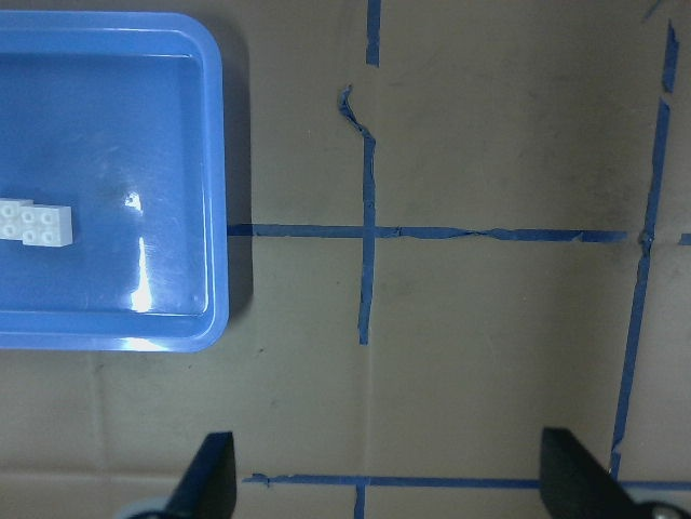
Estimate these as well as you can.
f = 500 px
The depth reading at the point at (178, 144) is 16.4 inches.
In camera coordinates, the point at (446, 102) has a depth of 16.0 inches.
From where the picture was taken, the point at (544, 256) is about 17.0 inches away.
